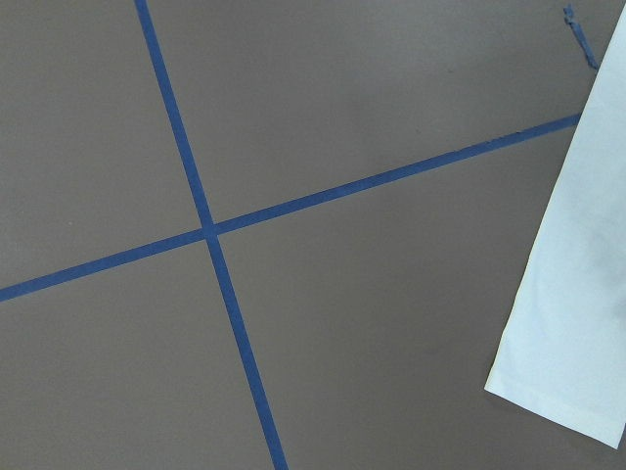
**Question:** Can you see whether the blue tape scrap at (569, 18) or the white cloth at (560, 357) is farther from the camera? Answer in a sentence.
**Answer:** Looking at the blue tape scrap at (569, 18) and the white cloth at (560, 357), the one further back is the blue tape scrap.

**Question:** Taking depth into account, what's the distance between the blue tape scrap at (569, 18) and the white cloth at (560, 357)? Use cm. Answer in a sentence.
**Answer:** The direct distance between the blue tape scrap at (569, 18) and the white cloth at (560, 357) works out to 33.2 cm.

